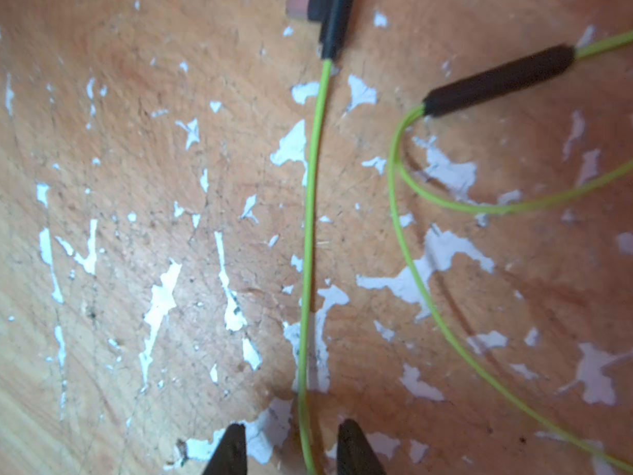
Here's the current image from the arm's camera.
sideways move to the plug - 0.006 metres to the right
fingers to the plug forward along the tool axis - 0.047 metres
